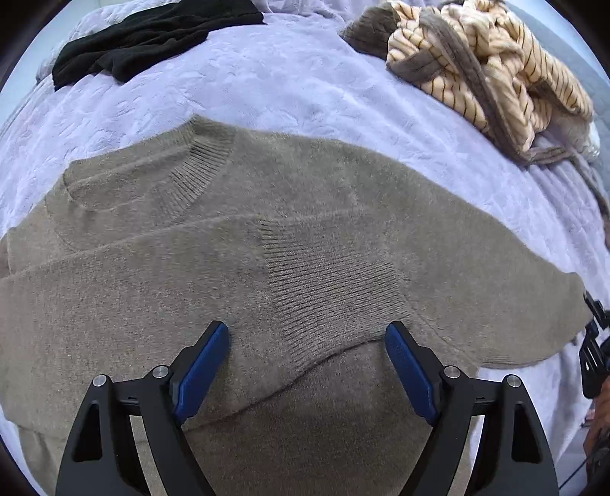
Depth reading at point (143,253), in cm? 11 cm
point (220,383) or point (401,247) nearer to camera point (220,383)
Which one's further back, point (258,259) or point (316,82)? point (316,82)
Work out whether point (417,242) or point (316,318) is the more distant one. point (417,242)
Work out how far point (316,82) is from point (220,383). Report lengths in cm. 27 cm
